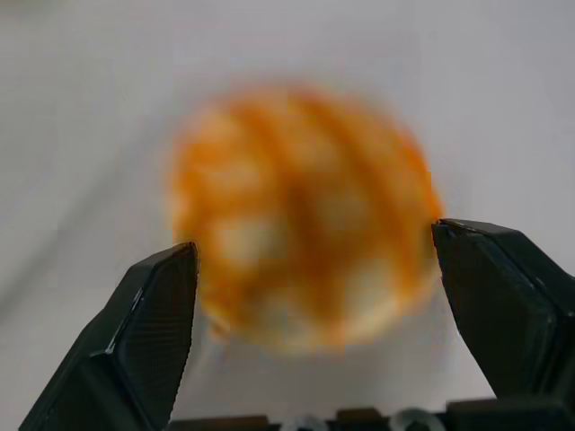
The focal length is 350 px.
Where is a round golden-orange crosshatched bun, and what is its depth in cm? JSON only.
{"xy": [302, 211], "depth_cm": 9.5}
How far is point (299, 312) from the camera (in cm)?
9.5
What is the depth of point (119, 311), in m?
0.065
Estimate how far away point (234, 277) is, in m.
0.095
